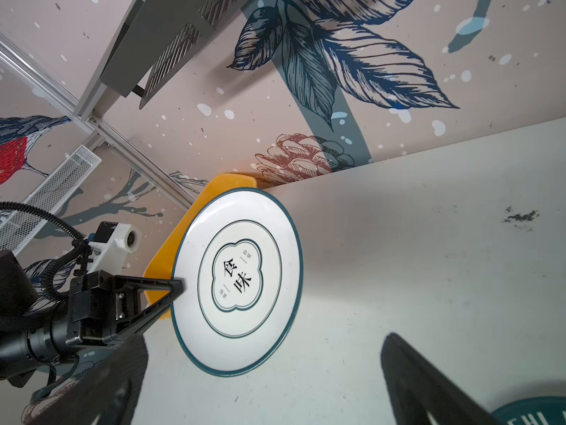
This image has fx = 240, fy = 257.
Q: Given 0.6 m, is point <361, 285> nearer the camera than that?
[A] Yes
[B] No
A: [A]
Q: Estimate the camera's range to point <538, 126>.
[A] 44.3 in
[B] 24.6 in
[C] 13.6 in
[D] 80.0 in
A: [C]
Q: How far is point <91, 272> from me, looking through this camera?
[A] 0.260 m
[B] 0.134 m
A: [A]
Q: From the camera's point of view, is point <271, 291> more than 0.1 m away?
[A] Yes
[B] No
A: [A]
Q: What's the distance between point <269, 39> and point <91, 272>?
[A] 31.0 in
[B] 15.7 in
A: [B]
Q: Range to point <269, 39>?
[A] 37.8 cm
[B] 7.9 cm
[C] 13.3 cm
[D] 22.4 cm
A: [A]
